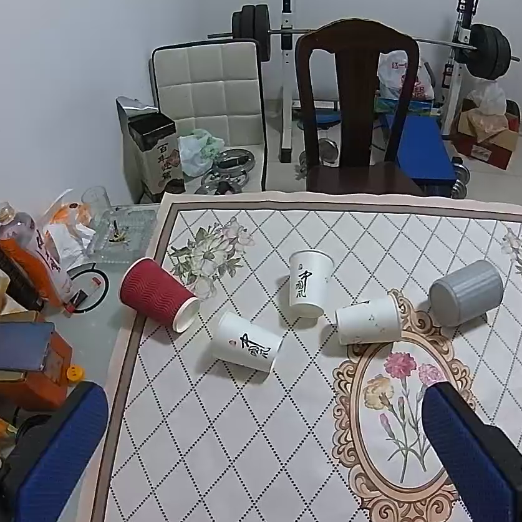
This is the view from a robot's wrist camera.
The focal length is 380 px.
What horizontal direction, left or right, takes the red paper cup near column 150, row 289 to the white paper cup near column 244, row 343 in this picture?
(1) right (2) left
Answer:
1
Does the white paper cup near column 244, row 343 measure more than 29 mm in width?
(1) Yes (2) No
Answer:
1
